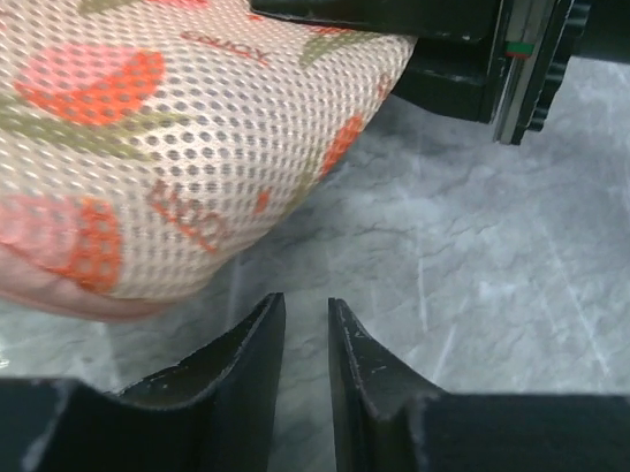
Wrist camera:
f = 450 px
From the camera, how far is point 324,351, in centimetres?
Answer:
Maybe 15.5 centimetres.
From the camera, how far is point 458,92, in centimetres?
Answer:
Maybe 14.5 centimetres.
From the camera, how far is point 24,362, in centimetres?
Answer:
Maybe 11.9 centimetres.
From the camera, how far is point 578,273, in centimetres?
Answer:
Maybe 22.8 centimetres.
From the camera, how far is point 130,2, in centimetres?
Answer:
Maybe 11.8 centimetres.
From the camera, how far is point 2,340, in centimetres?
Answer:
Maybe 11.9 centimetres.
